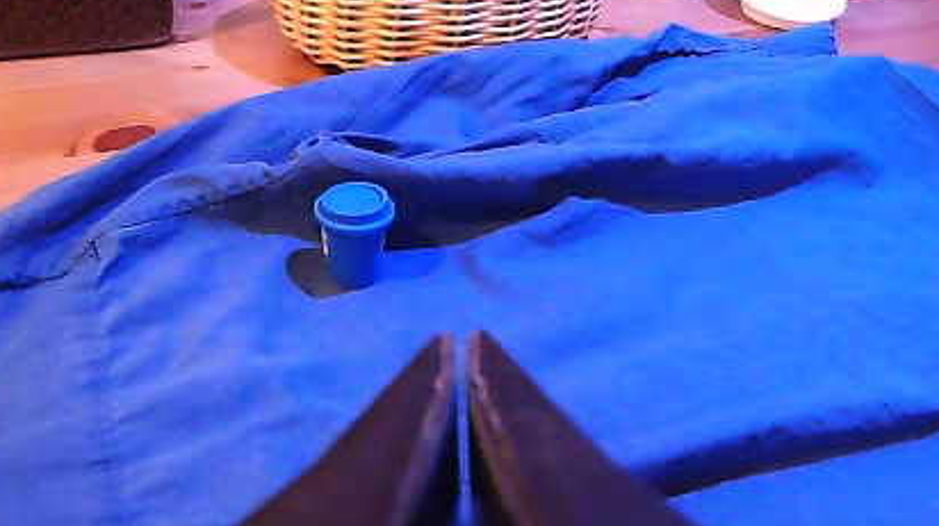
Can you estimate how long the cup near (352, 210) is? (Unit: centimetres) approximately 5 centimeters
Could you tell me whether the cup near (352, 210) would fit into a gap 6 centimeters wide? yes
